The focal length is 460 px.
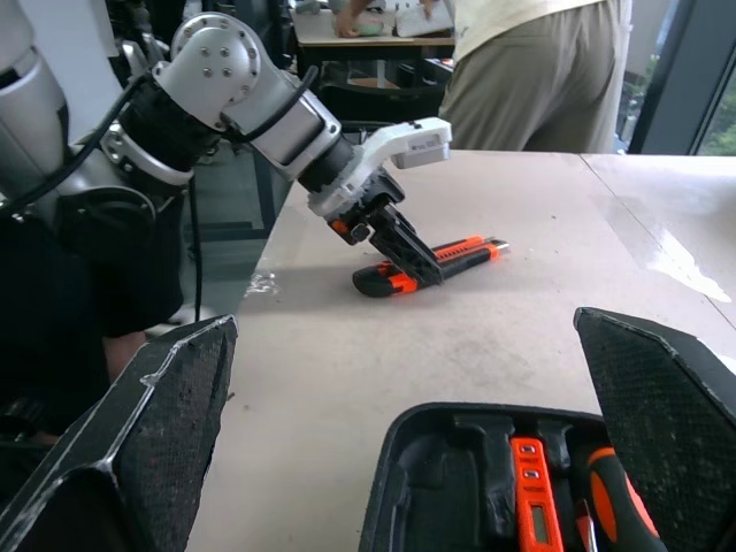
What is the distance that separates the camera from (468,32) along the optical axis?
0.862m

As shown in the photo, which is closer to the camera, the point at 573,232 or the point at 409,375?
the point at 409,375

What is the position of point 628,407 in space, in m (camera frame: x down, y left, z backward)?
(0.024, -0.048, -0.081)

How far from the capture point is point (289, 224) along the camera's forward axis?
1.519 ft

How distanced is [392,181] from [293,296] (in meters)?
0.121

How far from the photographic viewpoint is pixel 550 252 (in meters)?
0.419

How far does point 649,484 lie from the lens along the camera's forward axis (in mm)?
75

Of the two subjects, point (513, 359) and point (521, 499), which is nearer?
point (521, 499)

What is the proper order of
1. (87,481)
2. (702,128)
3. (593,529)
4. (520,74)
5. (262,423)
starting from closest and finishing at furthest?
(87,481) → (593,529) → (262,423) → (520,74) → (702,128)

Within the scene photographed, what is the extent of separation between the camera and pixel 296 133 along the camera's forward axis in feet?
1.048

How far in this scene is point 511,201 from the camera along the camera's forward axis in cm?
49.9

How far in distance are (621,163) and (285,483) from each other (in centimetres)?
59.4

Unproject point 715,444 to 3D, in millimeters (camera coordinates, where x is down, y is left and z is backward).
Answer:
(23, -49, -62)

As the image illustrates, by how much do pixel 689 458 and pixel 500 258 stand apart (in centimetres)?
35.4

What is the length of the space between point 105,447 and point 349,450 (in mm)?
211

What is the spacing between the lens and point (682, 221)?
47.3cm

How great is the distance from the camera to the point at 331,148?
33.5cm

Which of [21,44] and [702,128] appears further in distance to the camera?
[702,128]

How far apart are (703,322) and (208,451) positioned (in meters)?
0.390

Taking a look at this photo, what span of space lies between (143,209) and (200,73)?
100 millimetres

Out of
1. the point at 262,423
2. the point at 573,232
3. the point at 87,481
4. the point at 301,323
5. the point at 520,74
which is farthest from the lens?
the point at 520,74

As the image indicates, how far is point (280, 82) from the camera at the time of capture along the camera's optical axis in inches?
11.93

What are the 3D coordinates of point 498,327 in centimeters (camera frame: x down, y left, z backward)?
(3.7, -10.0, -33.5)
